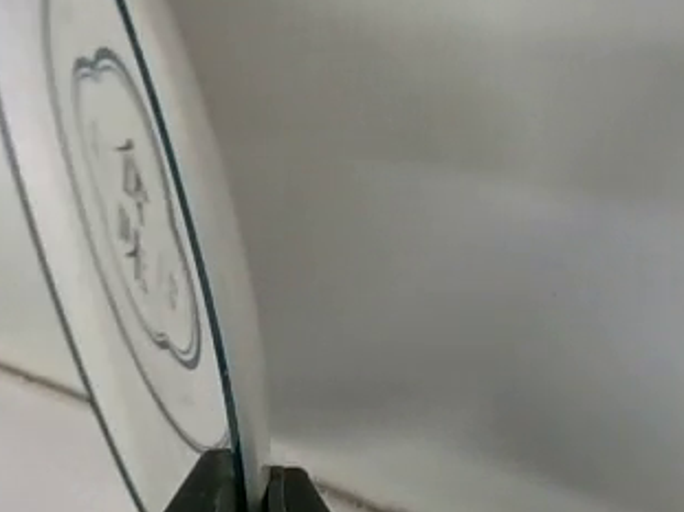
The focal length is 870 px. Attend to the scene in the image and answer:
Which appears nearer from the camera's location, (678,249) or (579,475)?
(678,249)

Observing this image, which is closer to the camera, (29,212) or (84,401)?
(29,212)

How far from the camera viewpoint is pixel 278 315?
9.77 inches

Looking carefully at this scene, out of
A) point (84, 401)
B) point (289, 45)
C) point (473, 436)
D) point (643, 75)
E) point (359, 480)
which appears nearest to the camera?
point (643, 75)

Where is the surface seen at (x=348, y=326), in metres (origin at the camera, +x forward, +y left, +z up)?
(0.235, -0.001, -0.019)

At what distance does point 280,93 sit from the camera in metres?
0.214

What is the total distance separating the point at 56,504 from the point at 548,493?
23.7 cm

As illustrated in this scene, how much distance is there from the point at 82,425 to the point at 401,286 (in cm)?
16.5

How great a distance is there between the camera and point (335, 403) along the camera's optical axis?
0.251 metres

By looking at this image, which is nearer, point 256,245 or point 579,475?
point 579,475

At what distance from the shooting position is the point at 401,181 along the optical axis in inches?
8.16

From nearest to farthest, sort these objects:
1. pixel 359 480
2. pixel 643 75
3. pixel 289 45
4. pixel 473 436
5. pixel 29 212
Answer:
pixel 643 75 < pixel 289 45 < pixel 473 436 < pixel 359 480 < pixel 29 212

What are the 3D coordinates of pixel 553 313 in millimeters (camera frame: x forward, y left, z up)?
(201, -47, -13)

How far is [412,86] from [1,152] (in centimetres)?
15.7

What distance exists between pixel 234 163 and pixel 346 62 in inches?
1.83

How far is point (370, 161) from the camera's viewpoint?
209 mm

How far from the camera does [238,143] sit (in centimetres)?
22.8

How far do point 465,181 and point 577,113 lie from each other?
0.030 m

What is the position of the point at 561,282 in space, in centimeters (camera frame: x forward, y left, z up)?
(19.6, -4.8, -0.6)

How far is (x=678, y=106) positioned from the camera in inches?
6.63

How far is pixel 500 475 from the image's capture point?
23.0 centimetres

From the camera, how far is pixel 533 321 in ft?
0.670
